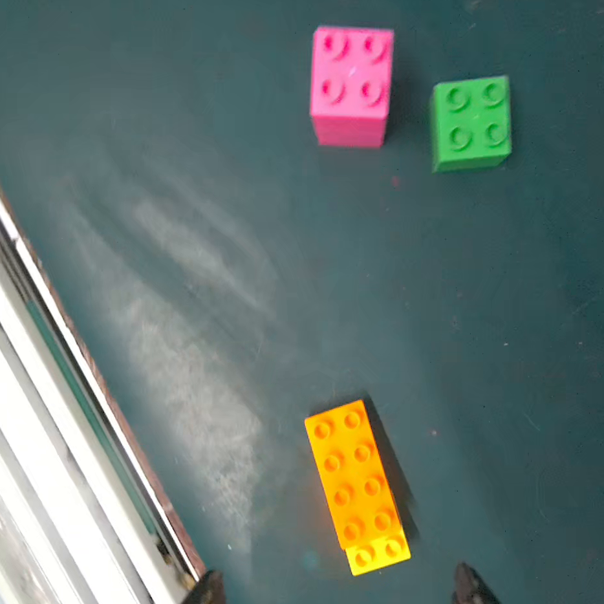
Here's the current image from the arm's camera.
Query: How wide is the green brick at column 470, row 105, for grasping purposes, in mm? Tell me briefly.
Result: 36 mm wide.
Query: Tell me how wide the long orange lego brick at column 358, row 495 is. [mm] Tell me briefly.
Result: Somewhere near 32 mm.
Query: Calculate the distance from the long orange lego brick at column 358, row 495 to the green brick at column 470, row 105. [mm] Tell me briefly.
Result: Just about 181 mm.
